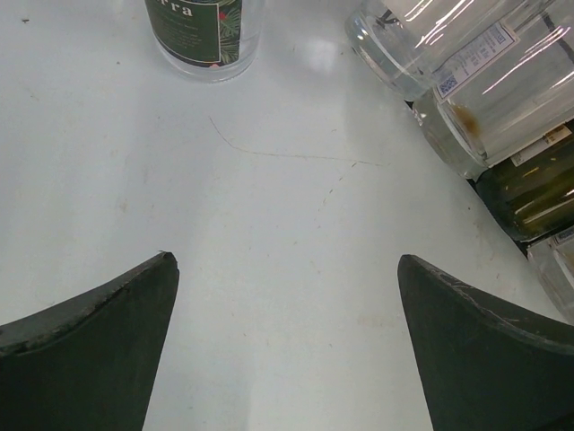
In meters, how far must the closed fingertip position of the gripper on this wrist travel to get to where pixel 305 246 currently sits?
0.192

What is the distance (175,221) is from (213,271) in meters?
0.053

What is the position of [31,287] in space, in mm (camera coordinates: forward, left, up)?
(299, 198, -56)

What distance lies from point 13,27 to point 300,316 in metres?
0.349

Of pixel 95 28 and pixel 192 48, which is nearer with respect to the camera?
pixel 192 48

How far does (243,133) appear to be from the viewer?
34.8cm

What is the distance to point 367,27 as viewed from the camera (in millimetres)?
302

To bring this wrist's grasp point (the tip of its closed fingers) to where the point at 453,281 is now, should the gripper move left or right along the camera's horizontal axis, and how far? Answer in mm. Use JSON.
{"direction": "right", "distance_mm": 49}

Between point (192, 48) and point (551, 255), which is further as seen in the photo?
point (551, 255)

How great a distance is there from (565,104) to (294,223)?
229 mm

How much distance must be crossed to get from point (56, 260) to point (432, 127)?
321 mm

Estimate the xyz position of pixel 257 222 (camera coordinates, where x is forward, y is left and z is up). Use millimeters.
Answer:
(337, 25, -6)

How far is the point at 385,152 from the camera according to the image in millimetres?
369

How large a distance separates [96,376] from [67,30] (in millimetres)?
353

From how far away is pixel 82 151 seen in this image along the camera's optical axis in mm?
322

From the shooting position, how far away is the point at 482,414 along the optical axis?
8.3cm

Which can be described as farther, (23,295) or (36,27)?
(36,27)

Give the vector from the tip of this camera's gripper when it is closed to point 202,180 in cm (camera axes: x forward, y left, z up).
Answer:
(18.6, 7.2, 4.8)

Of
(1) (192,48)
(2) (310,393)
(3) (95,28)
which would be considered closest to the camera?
(1) (192,48)

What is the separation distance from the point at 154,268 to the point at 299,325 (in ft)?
0.727

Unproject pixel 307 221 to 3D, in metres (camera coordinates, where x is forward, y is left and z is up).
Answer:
(0.345, -0.018, -0.005)

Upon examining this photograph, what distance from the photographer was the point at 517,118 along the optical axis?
302 mm

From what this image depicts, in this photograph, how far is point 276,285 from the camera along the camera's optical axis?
33.0 cm

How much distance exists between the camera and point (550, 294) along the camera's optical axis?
0.323m

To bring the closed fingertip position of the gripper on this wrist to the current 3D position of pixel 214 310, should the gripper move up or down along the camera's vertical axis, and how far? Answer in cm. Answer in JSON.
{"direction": "down", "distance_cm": 6.0}

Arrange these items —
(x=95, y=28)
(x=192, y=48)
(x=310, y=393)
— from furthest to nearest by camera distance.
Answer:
(x=95, y=28) → (x=310, y=393) → (x=192, y=48)

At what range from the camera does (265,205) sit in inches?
13.41
